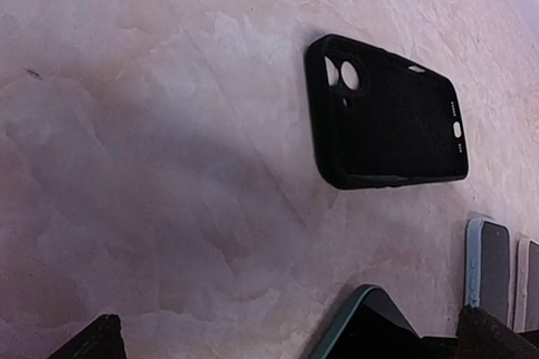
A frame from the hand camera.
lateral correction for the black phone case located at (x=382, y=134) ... Right.
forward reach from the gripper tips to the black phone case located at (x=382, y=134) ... 12.6 centimetres.
